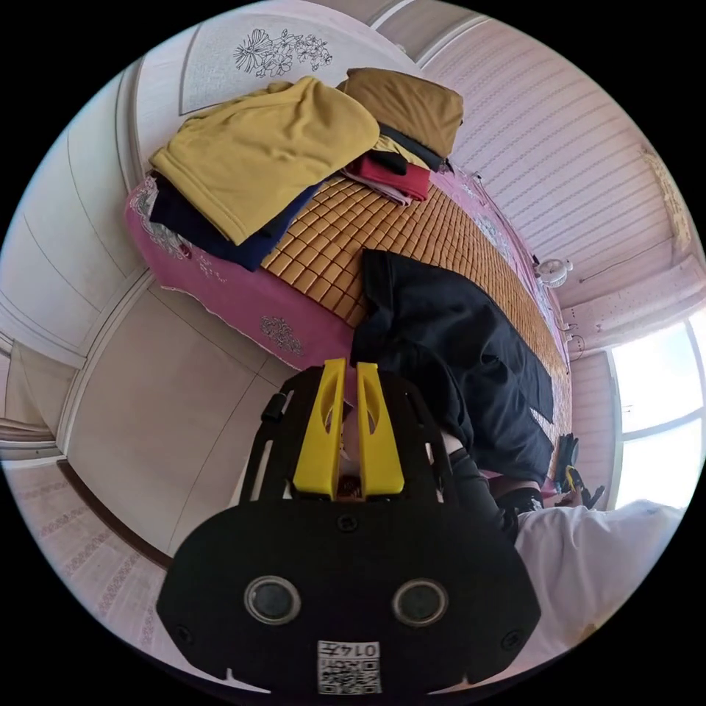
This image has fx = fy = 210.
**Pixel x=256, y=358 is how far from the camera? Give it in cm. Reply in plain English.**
About 84.0 cm from the camera.

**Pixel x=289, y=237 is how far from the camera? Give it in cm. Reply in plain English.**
About 34.5 cm from the camera.

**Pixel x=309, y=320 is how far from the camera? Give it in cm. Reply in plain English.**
About 37.6 cm from the camera.

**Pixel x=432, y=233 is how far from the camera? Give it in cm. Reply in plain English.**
About 57.7 cm from the camera.

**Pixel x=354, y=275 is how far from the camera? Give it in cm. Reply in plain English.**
About 38.8 cm from the camera.

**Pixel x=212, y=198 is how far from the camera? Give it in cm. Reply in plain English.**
About 18.3 cm from the camera.

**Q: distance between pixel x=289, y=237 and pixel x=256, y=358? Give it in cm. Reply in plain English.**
Straight line: 62.4 cm.

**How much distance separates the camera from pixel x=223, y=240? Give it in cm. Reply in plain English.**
25.0 cm.

